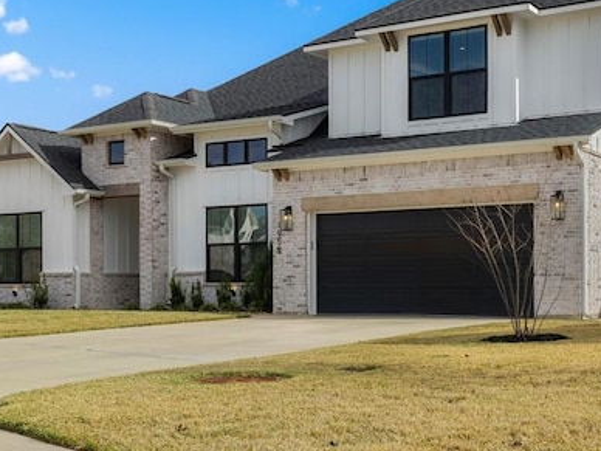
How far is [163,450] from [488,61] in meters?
15.1

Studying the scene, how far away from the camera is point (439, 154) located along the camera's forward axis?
61.5 ft

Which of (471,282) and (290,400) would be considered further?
(471,282)

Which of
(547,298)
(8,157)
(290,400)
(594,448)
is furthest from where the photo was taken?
(8,157)

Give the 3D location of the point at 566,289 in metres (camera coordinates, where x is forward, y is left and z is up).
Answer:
(17.25, -5.39, -1.29)

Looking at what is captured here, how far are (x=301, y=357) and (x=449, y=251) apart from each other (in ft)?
27.8

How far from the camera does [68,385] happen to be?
9560mm

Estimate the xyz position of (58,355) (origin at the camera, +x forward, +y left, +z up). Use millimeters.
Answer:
(12847, 3543, -1905)

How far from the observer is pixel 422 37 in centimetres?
2010

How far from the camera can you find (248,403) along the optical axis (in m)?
7.66

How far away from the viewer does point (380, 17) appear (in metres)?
20.8

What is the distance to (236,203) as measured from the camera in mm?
23439

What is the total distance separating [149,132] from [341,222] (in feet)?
23.1

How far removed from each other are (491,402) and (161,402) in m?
2.98

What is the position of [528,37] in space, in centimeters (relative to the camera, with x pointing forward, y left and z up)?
(1936, -520, 427)

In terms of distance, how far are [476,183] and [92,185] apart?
40.7 ft

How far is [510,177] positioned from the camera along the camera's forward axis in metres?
17.9

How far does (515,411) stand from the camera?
6.69 meters

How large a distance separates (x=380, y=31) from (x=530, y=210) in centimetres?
561

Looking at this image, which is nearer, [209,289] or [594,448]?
[594,448]

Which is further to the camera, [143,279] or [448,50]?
[143,279]

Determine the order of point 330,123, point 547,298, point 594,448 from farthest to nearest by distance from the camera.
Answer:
1. point 330,123
2. point 547,298
3. point 594,448

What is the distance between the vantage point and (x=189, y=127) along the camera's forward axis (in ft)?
78.8
